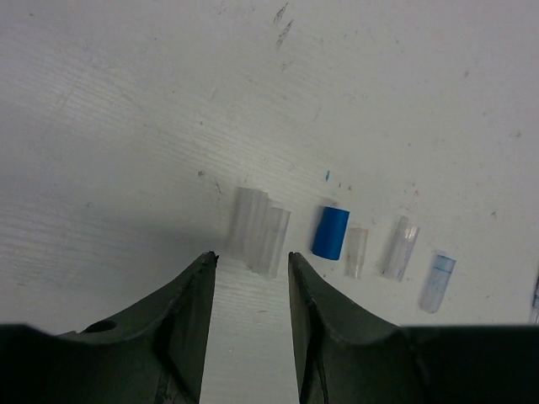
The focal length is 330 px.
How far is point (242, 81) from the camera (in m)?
0.178
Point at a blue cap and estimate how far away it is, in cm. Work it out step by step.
Position in the image: (332, 227)
Edge pixels: (324, 258), (336, 208)
Apparent size = √((336 − 324)² + (258 − 208)²) = 51 px
Actual size ≈ 3.1 cm
Distance = focal length × actual size / apparent size = 330 × 3.1 / 51 = 20.1 cm
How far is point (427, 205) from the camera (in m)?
0.235
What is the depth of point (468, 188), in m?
0.248
